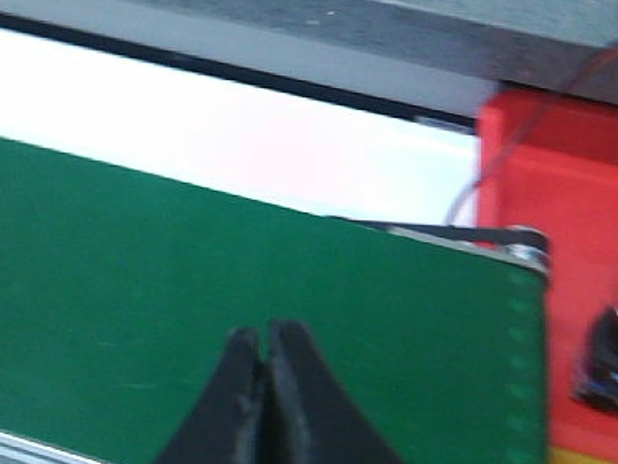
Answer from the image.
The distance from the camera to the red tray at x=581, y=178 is 53 cm.
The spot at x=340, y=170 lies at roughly 51 cm from the camera.
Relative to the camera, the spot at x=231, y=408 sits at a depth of 9 cm.
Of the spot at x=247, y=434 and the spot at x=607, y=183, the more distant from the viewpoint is the spot at x=607, y=183.
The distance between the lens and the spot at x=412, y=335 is 35 cm.
